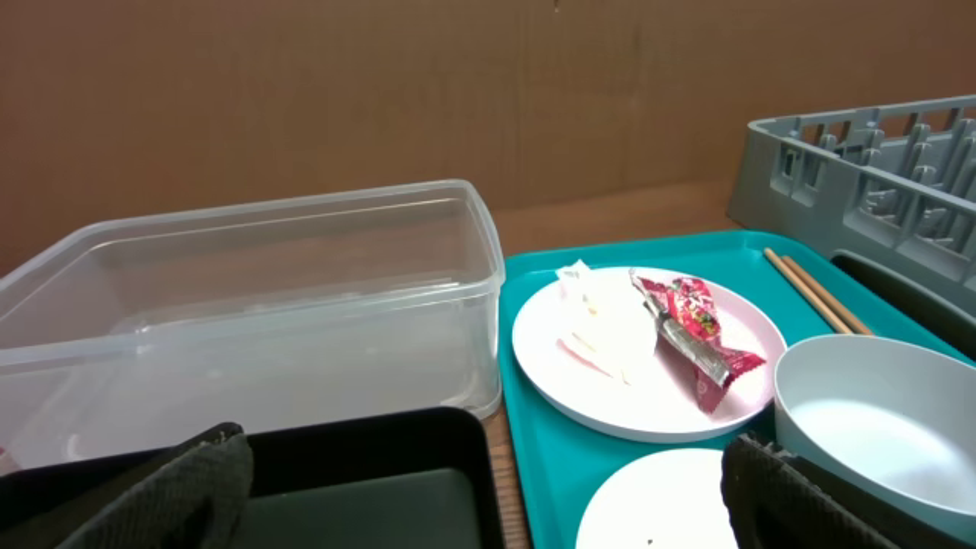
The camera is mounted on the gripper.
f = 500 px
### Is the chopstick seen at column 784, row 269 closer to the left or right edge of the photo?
Right

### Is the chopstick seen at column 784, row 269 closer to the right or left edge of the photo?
Right

